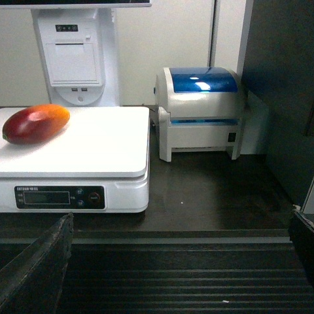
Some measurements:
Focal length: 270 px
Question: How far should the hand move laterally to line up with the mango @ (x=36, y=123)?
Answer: About 19.8 centimetres to the left.

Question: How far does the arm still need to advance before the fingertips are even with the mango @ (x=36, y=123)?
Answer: Approximately 31.2 centimetres.

